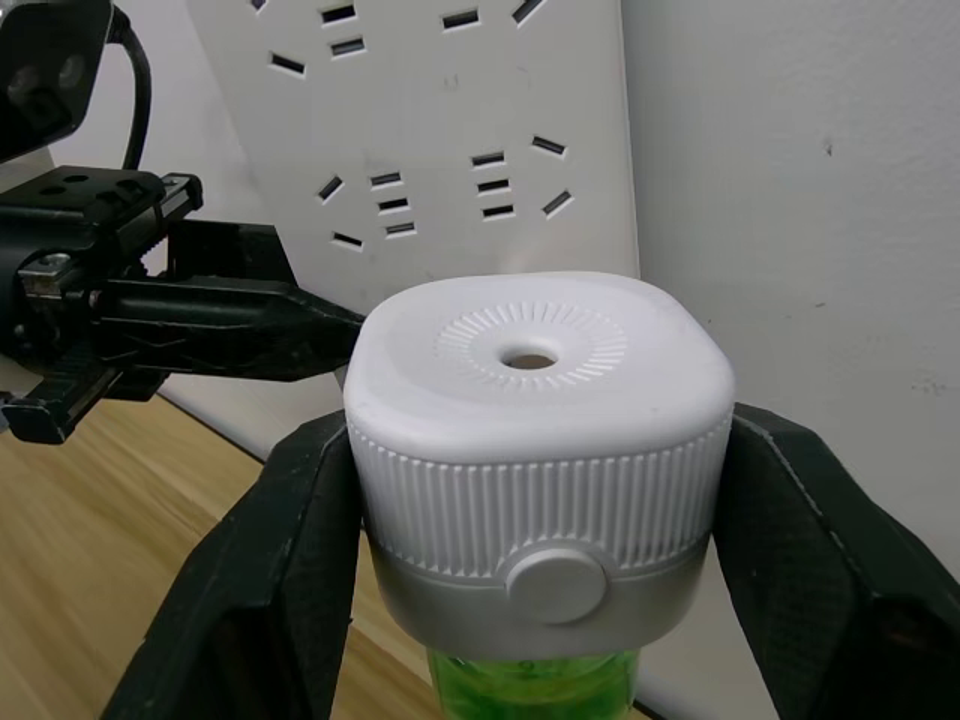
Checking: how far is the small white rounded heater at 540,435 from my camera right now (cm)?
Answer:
About 7.0 cm.
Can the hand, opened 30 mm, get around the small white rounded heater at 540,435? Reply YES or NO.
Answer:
NO.
